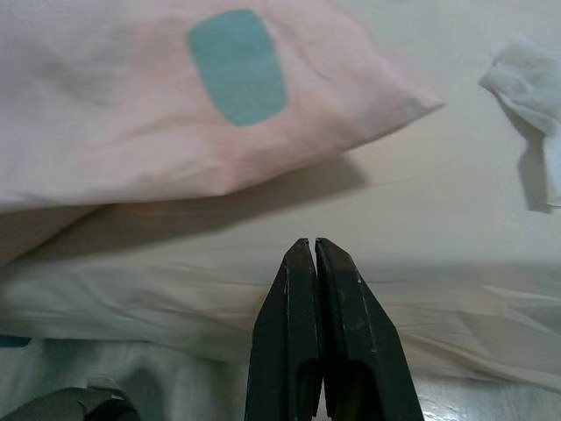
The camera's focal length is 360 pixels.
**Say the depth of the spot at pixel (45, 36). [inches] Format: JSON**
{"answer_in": 6.5}

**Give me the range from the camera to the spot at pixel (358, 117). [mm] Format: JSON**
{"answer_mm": 156}

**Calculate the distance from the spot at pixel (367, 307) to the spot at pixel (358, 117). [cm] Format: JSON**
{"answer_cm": 10.1}

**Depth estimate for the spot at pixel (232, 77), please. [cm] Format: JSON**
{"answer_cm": 16.8}

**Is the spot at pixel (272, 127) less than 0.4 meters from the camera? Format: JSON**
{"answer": true}

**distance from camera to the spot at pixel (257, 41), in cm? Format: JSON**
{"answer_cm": 17.1}

